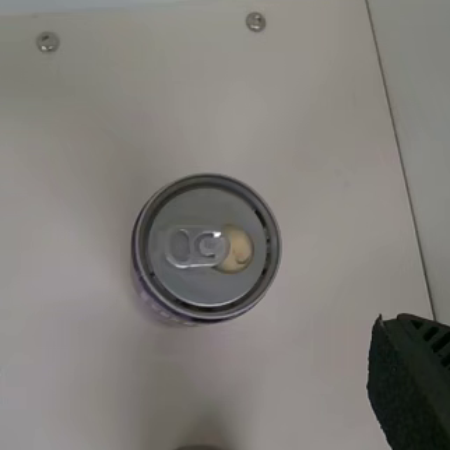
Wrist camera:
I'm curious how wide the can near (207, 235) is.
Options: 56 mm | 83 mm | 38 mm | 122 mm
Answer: 56 mm
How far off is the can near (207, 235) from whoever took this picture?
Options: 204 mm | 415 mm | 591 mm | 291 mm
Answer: 204 mm
